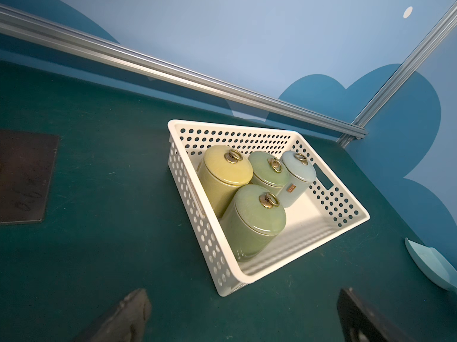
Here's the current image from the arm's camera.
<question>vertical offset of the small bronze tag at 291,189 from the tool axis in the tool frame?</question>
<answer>Down 10.0 cm.</answer>
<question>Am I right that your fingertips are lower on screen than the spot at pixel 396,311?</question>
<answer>No.</answer>
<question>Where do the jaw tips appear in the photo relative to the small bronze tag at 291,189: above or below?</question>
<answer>Below.</answer>
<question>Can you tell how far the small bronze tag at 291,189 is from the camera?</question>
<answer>Around 37.7 cm.</answer>
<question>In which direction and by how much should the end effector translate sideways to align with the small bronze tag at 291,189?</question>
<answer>Right 9.0 cm.</answer>
